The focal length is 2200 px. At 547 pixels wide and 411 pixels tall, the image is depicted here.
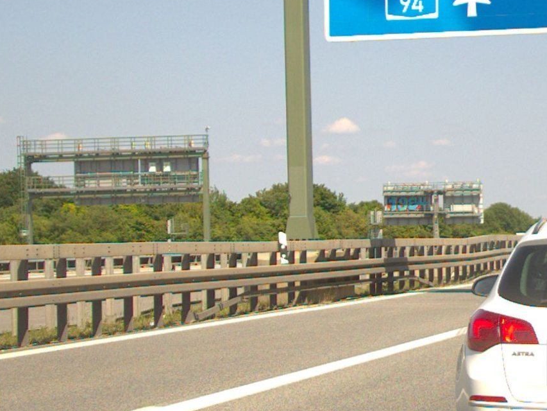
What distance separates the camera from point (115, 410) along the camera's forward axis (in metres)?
16.9

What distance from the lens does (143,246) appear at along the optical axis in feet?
100

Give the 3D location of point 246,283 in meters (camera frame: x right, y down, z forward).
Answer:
(-0.42, 1.22, 34.73)

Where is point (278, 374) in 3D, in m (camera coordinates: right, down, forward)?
(0.05, 1.59, 20.75)

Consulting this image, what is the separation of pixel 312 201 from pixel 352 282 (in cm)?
195

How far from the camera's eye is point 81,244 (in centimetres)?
2809

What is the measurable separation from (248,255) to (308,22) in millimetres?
8991

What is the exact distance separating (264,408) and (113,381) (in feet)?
10.3

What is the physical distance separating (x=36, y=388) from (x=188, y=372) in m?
2.31

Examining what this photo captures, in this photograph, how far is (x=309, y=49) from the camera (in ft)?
145

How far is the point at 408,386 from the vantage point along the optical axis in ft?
63.6

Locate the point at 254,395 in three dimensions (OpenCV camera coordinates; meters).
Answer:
(-0.16, 1.57, 18.27)

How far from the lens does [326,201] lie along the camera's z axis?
145 feet

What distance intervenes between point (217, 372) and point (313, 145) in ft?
76.4

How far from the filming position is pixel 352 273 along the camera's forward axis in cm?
4169

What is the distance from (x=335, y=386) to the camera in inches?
764

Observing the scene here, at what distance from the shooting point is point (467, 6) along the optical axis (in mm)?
43202

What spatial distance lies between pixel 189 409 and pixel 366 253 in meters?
28.0
